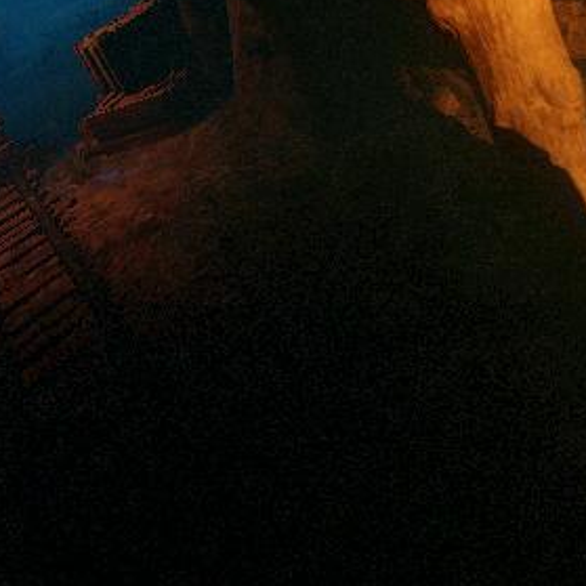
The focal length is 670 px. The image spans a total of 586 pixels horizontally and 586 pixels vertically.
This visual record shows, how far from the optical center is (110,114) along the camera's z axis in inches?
245

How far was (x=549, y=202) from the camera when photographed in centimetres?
313

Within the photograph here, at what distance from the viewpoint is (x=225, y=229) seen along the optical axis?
446 cm

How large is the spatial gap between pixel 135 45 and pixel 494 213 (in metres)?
4.04

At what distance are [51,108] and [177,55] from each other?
707 centimetres

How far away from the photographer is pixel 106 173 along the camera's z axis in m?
6.23

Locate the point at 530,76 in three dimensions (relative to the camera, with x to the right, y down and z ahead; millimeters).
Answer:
(894, -862, 2764)

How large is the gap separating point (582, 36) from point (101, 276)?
3080 mm

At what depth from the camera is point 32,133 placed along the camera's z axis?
1140cm

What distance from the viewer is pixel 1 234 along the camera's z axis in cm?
608

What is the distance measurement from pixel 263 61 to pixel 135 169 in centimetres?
161

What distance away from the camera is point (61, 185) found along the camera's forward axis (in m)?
6.73

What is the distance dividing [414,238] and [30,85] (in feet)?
51.0

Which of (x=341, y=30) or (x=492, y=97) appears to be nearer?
(x=492, y=97)

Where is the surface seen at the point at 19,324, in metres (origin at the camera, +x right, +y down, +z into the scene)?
(-1.92, 0.22, 4.49)

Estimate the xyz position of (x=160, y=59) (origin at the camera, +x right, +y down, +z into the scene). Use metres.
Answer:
(-1.30, -2.30, 6.25)

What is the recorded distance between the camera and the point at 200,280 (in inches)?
162

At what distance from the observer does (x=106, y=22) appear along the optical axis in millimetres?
19458

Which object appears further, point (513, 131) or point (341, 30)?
point (341, 30)

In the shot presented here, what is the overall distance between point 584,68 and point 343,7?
1.61 meters
